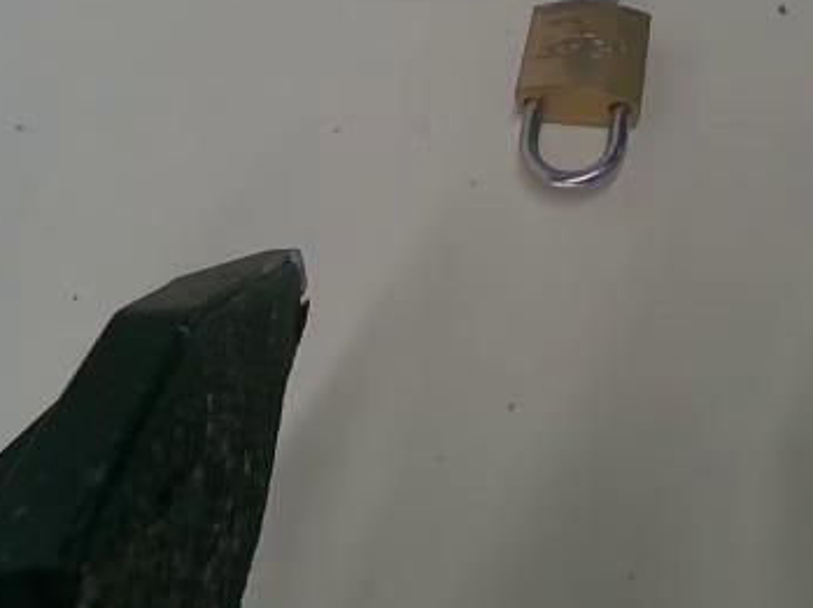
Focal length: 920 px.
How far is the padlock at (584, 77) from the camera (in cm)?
17.1
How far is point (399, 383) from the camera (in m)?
0.143
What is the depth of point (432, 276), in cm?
15.3
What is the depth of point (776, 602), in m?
0.121
